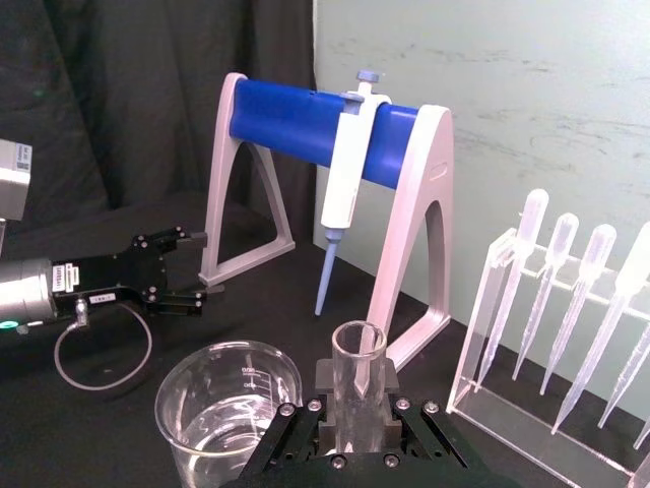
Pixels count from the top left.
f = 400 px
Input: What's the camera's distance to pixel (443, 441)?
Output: 12.4 centimeters
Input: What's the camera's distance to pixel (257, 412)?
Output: 33.2 centimeters
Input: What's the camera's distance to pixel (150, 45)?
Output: 72.4 centimeters
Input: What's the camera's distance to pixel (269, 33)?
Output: 82.9 centimeters
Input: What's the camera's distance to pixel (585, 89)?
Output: 58.1 centimeters
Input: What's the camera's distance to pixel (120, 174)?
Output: 79.6 centimeters
